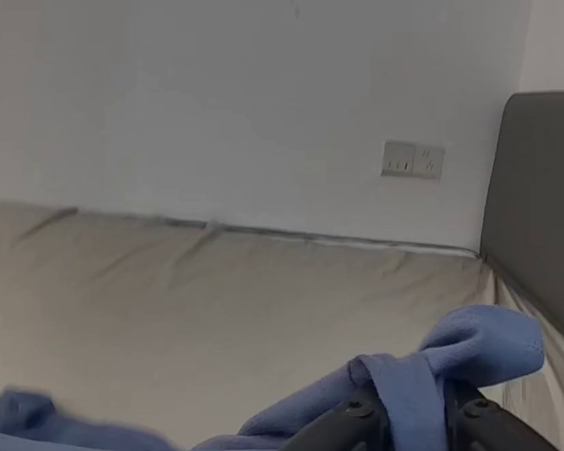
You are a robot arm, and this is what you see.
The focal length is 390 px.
Tell me the distance from the viewpoint to the spot at (362, 349).
Answer: Approximately 59.9 centimeters
Tell me the distance from the viewpoint to the spot at (300, 348).
Answer: Approximately 60.3 centimeters
Tell me the distance from the viewpoint to the spot at (528, 163).
Answer: Approximately 78.6 centimeters
Tell me the distance from the viewpoint to the spot at (378, 315).
Answer: Approximately 70.8 centimeters
Tell me the distance from the viewpoint to the spot at (240, 374).
Answer: Approximately 53.9 centimeters
